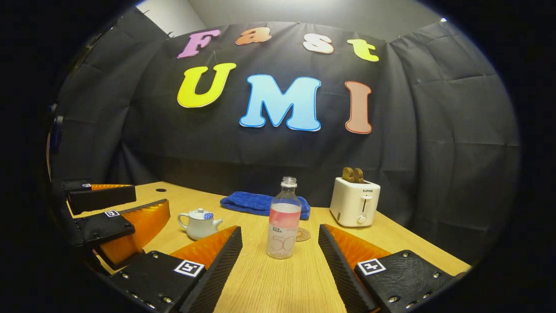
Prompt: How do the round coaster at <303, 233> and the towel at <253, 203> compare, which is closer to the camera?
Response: the round coaster

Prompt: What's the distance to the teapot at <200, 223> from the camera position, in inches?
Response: roughly 11.1 inches

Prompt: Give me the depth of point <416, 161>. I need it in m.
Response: roughly 0.606 meters

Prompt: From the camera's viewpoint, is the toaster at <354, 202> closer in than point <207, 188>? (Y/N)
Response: Y

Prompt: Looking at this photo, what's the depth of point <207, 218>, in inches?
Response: roughly 11.7 inches

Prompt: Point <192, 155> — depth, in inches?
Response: roughly 27.1 inches

